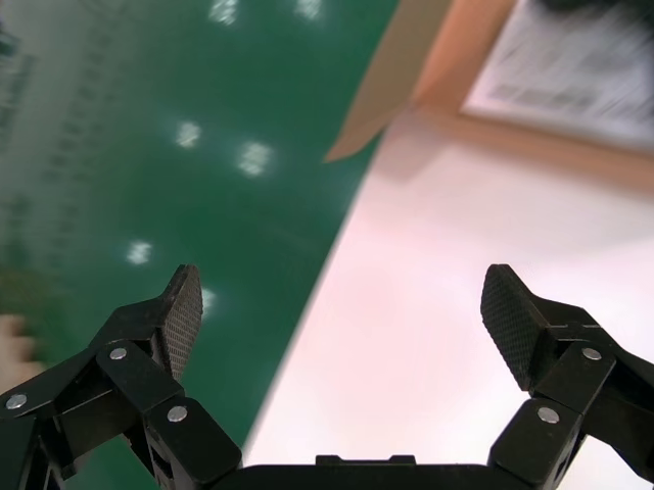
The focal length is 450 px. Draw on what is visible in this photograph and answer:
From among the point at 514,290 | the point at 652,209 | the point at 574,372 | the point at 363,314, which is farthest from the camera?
the point at 363,314

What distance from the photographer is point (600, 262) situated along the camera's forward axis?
26.5 cm

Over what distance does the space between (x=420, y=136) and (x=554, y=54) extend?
0.345ft

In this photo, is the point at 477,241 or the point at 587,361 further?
the point at 477,241

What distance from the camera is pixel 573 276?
0.27 meters

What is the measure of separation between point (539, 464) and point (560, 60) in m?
0.30

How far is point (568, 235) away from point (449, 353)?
0.360 feet

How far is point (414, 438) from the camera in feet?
1.04

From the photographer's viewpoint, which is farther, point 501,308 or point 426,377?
point 426,377

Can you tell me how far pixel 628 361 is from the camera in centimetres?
10.4

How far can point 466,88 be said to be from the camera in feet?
1.09

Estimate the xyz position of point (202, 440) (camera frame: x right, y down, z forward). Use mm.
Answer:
(-22, 35, 79)

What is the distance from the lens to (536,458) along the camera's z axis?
0.07 metres

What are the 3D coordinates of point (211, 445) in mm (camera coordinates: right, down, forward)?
(-21, 36, 78)

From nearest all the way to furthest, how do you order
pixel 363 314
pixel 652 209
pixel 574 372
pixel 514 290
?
1. pixel 574 372
2. pixel 514 290
3. pixel 652 209
4. pixel 363 314

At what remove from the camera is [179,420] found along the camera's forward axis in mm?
83

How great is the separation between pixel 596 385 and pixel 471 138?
26.4cm

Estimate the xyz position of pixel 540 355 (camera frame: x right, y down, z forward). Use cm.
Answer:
(5.7, 3.0, 12.0)

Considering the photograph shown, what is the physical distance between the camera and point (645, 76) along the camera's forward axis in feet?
0.87

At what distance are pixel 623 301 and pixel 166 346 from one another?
0.25 meters

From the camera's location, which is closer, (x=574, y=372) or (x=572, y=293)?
(x=574, y=372)

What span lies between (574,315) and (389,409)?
237 mm

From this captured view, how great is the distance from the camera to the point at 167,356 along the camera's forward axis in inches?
4.78
